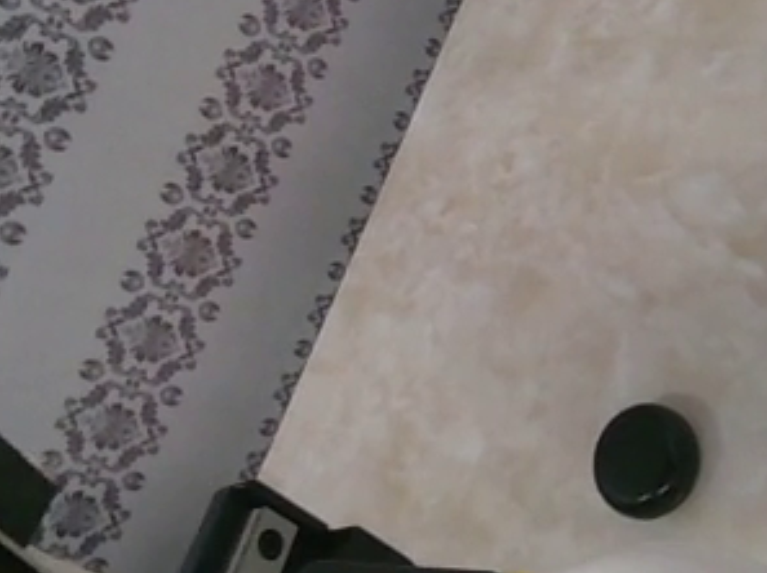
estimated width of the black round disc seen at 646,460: 4.8 cm
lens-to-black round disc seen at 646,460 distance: 42.4 cm
